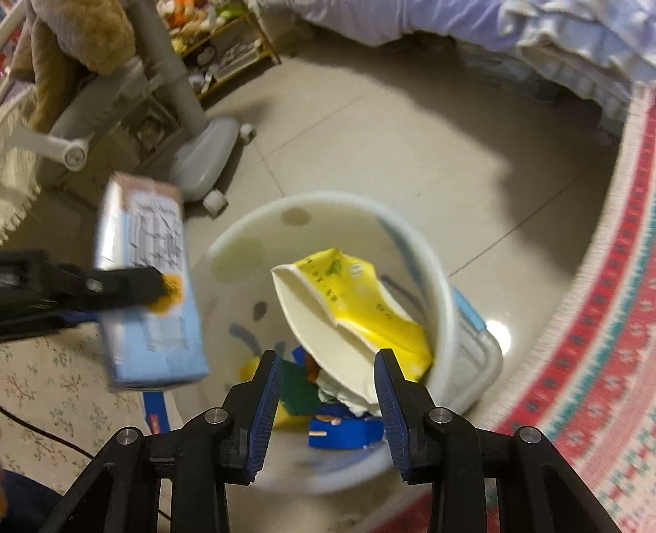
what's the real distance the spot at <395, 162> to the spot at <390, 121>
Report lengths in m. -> 0.169
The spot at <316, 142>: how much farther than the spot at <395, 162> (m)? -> 0.145
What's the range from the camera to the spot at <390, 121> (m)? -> 0.652
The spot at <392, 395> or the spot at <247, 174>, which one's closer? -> spot at <392, 395>
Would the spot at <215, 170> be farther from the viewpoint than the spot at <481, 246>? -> Yes
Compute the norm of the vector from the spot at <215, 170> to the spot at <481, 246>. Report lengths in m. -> 0.737
